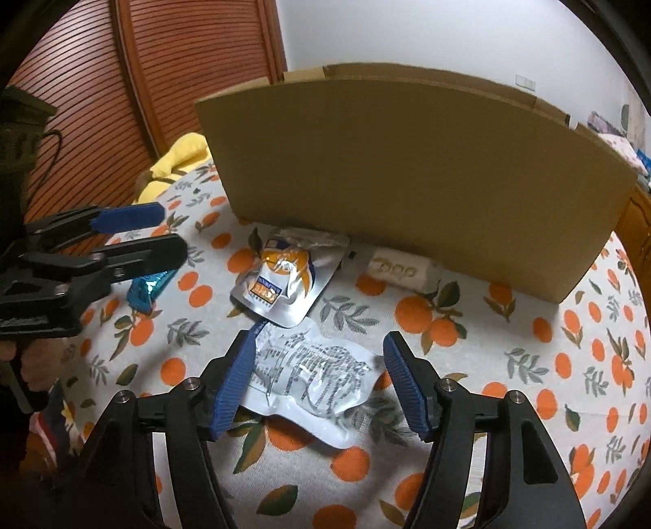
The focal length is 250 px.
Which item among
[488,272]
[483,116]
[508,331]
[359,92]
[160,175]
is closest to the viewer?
[483,116]

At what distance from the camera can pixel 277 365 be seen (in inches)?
4.67

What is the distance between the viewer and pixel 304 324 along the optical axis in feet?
0.462

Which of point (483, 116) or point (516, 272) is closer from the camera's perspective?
point (483, 116)

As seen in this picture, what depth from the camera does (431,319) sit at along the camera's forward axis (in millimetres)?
141

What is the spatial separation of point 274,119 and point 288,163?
0.033 meters

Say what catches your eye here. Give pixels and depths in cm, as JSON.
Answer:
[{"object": "silver pouch", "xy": [309, 374], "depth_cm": 11.1}]

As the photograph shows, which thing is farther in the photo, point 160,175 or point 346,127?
point 160,175

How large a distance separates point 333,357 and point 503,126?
0.455 feet

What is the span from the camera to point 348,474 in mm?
90

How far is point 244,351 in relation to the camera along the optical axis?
0.101 m

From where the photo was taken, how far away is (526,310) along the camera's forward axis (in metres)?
0.130

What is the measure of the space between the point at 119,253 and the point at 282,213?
0.438 feet

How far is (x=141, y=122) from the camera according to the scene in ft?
1.754

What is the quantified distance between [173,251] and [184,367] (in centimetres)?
7.8

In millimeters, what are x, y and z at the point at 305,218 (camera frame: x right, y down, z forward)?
(-11, -39, 192)

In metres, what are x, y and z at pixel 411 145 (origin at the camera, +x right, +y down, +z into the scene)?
(0.046, -0.063, 0.110)

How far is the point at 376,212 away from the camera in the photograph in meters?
0.156
